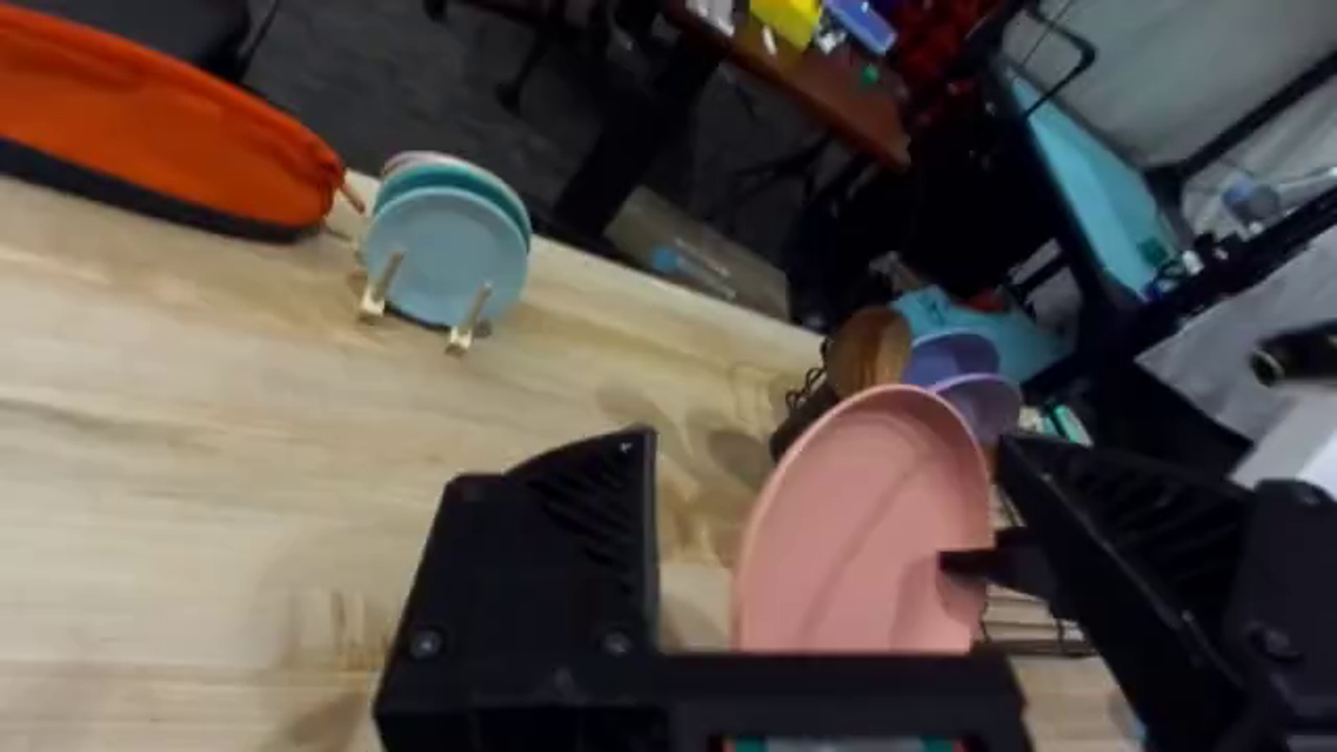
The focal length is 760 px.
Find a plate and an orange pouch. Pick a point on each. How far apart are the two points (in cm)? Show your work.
Plate: at (456, 239), depth ≈ 54.3 cm
Orange pouch: at (132, 132), depth ≈ 48.0 cm
Gap across the image ≈ 19.6 cm
Depth gap = 54.3 - 48.0 = 6.3 cm
Total distance = √(gap across the image² + depth gap²) = √(19.6² + 6.3²) = 20.6 cm
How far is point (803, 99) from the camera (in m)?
1.604
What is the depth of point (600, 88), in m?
2.655
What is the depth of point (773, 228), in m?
2.790
